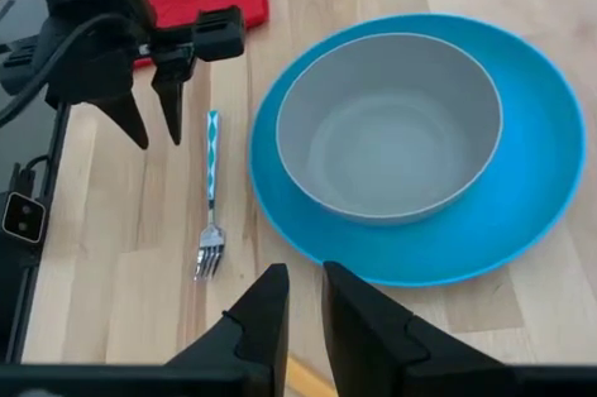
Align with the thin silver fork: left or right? Left for the thin silver fork.
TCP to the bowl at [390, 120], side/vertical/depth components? The bowl at [390, 120] is 9.9 cm to the right, 0.3 cm up and 26.5 cm forward.
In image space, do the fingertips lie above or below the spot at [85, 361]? In the 2D image, the fingertips are above the spot at [85, 361].
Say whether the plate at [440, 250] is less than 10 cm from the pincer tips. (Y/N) N
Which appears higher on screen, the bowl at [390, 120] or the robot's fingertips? In the image, the bowl at [390, 120] appears higher than the robot's fingertips.
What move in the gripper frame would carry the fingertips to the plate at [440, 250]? The TCP reaches the plate at [440, 250] after a tool-frame translation of 11.8 cm to the right, 7.7 cm down and 17.3 cm forward.
